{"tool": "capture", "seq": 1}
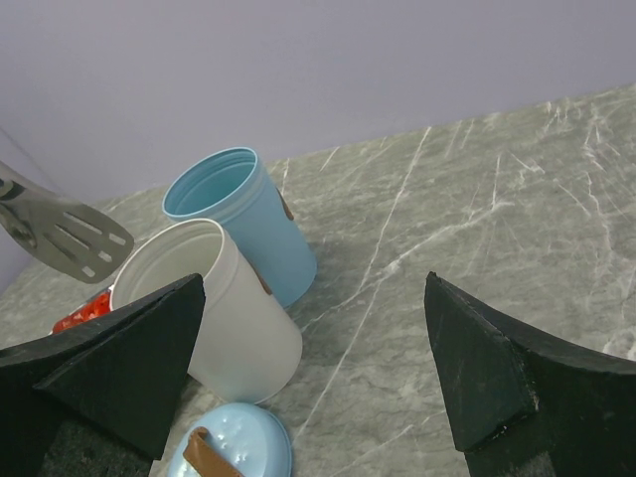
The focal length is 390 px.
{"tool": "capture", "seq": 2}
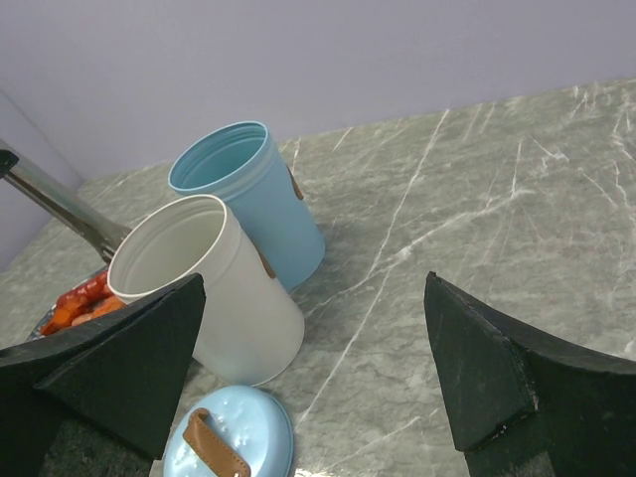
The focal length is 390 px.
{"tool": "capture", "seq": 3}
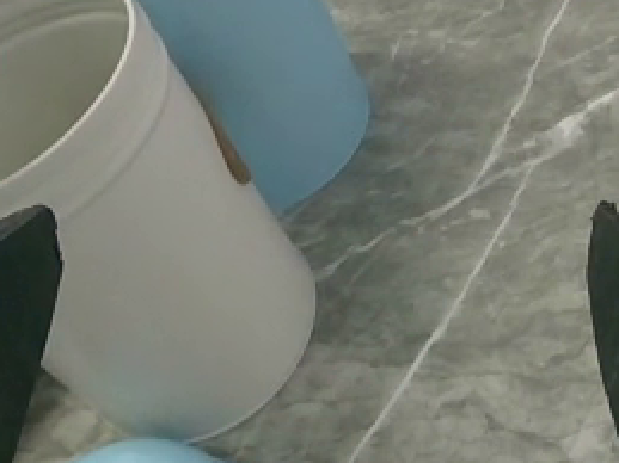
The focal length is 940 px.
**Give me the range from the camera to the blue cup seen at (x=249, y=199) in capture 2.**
35.8 cm

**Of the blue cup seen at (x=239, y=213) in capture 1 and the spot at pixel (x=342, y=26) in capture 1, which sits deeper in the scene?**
the spot at pixel (x=342, y=26) in capture 1

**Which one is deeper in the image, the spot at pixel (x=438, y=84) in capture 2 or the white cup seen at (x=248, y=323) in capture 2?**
the spot at pixel (x=438, y=84) in capture 2

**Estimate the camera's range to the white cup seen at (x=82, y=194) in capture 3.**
27.5 cm

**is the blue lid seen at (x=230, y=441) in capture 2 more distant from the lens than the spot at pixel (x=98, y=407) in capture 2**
yes

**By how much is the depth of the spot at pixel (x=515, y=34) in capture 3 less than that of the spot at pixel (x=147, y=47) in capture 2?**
17.5 cm

